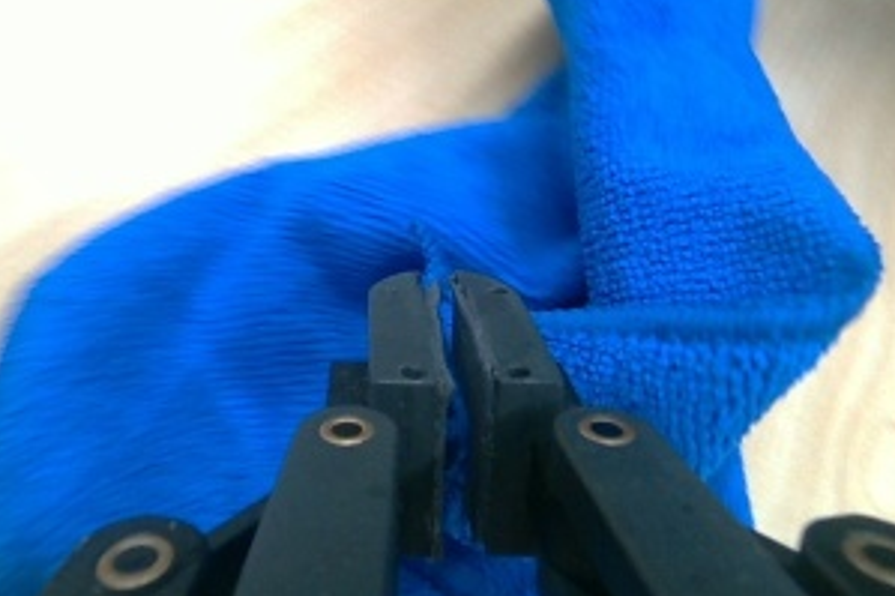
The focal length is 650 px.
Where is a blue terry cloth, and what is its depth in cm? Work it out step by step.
Pixel: (639, 196)
Opposite edges: (16, 322), (835, 195)
Apparent span = sqrt((835 - 16)^2 + (322 - 195)^2) = 829 px
Physical span: about 14.5 cm
Depth = focal length * physical span / apparent span = 650 * 14.5 / 829 = 11.4 cm
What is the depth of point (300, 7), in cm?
21.0
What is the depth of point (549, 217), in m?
0.154
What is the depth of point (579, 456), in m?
0.066
